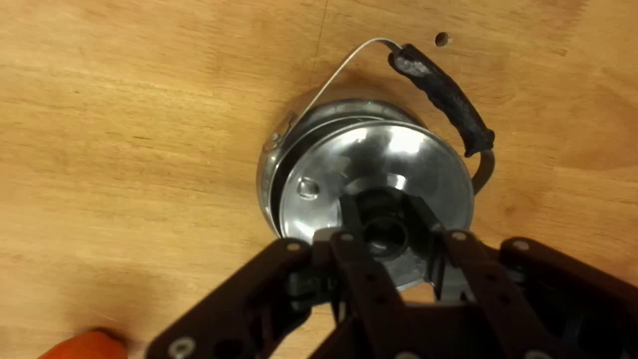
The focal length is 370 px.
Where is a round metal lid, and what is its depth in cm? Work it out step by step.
Location: (380, 153)
Edges: (283, 186), (467, 170)
Size in pixels = √((467 - 283)² + (186 - 170)²) = 185 px
Actual size ≈ 8.7 cm
Distance from the camera = focal length · actual size / size in pixels = 370 · 8.7 / 185 = 17.4 cm
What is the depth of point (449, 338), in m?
0.084
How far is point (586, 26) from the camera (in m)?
0.239
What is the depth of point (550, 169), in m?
0.281
